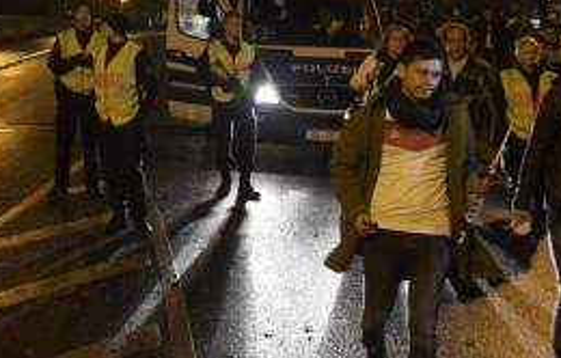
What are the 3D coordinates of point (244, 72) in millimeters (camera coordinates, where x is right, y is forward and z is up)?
(-334, 11895, 1001)

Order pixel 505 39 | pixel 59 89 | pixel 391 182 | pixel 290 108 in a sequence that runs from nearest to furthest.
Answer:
pixel 391 182 → pixel 59 89 → pixel 290 108 → pixel 505 39

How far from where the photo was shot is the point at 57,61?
11.5 metres

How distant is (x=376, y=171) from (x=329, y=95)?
986 centimetres

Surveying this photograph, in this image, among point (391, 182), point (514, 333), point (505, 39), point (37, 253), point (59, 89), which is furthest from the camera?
point (505, 39)

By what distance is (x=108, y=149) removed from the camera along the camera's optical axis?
33.9 ft

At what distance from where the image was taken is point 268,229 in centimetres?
1065

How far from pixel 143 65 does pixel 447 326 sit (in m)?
3.74

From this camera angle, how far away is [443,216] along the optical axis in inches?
220

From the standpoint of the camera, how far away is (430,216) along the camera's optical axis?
5.55 m

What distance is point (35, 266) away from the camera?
8891 millimetres

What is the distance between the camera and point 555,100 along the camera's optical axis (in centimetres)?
603

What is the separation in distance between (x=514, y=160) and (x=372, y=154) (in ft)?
19.1

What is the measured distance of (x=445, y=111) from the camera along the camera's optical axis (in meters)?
5.61

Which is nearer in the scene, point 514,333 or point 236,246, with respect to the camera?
point 514,333

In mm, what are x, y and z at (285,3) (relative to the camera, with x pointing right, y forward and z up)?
(66, 16260, 2247)

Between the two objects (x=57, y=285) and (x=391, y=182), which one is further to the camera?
(x=57, y=285)

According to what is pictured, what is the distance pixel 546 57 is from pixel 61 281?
545 cm

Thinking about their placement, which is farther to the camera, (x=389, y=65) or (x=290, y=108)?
(x=290, y=108)

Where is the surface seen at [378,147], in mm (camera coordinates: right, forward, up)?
(424, 5584, 136)

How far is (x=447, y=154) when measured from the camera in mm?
5580

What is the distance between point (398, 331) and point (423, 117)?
2.32 meters

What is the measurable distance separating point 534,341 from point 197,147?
9.27 meters
